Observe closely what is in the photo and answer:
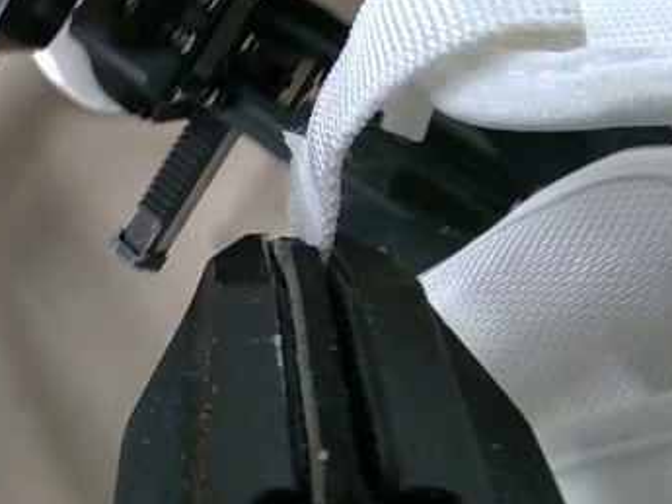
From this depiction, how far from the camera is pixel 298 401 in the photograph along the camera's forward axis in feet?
0.208

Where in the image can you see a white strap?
[542,4]

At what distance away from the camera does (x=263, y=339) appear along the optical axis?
6.7 cm

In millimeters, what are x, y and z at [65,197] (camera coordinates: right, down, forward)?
(-93, -18, 251)

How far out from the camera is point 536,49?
3.10 inches

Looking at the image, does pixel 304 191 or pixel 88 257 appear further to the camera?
pixel 88 257

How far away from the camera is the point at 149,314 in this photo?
0.222 m

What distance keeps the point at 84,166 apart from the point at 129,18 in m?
0.110

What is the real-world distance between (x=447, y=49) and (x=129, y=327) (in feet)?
0.557

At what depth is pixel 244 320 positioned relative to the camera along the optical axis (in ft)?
0.228

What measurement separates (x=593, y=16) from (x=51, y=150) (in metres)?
0.224

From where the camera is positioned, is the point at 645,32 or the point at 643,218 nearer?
the point at 645,32

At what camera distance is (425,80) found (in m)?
0.081

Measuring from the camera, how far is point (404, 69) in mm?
79

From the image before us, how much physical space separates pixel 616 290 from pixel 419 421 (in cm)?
6.4

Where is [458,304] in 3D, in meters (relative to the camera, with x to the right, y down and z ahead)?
(0.019, 0.008, 0.126)

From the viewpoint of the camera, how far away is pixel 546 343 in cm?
12.0
